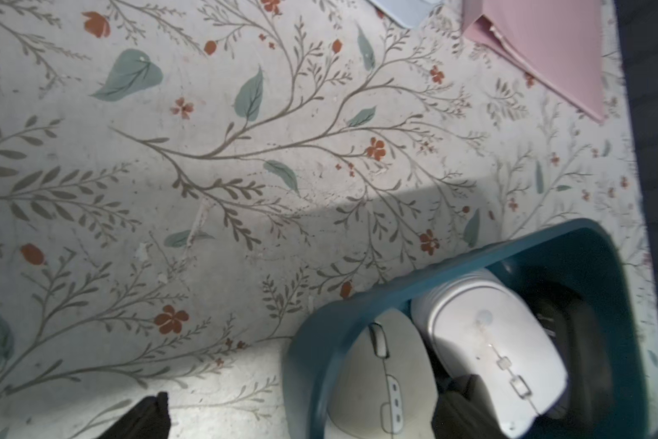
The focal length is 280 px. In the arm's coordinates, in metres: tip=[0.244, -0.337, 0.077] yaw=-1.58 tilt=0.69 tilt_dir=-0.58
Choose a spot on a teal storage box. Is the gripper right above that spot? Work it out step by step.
Teal storage box: pixel (567, 253)
Spot straight below the gripper: (249, 360)
Offset right in the picture ≈ 0.191 m
Offset up in the picture ≈ 0.056 m
Picture right, in the arm's axes = (cos(yaw), sin(yaw)) = (cos(-1.58), sin(-1.58)) = (-0.009, -1.000)
Picture up, in the arm's axes = (-sin(yaw), cos(yaw)) = (1.000, -0.009)
Move = offset right * picture right + offset up * picture up = 0.191 * (-0.009, -1.000) + 0.056 * (1.000, -0.009) = (0.054, -0.192) m
New position = tip + move = (0.244, -0.337) + (0.054, -0.192) = (0.298, -0.529) m
Length of the move = sqrt(0.054^2 + (-0.192)^2) = 0.199 m
Lined up (within 0.02 m)? 0.199 >= 0.02, so no
